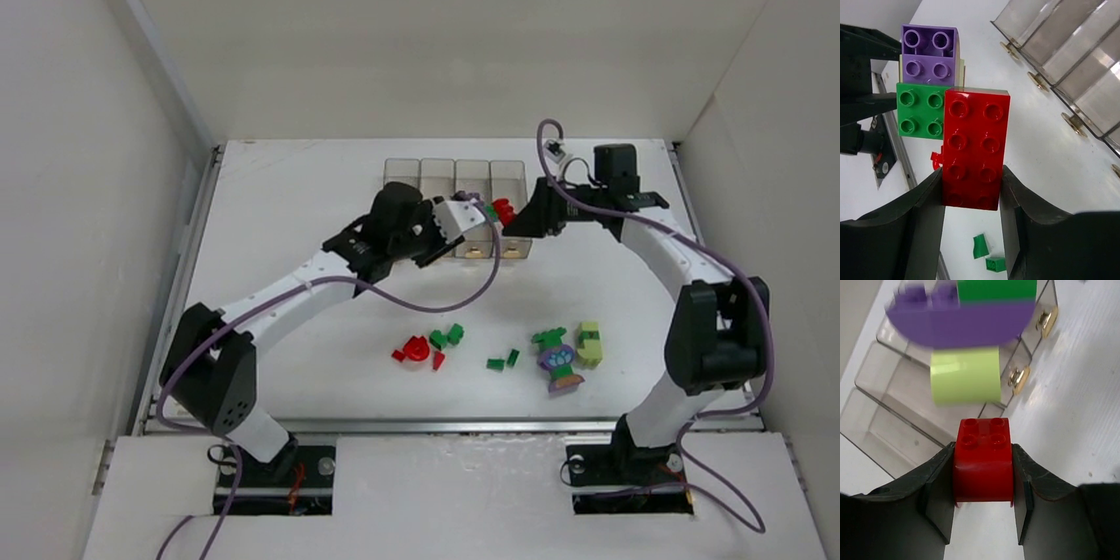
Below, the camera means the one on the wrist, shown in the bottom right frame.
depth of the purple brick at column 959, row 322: 4 in
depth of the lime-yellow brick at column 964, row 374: 4 in
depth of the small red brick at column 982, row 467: 5 in
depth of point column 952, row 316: 4 in
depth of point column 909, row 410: 16 in
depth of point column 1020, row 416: 12 in
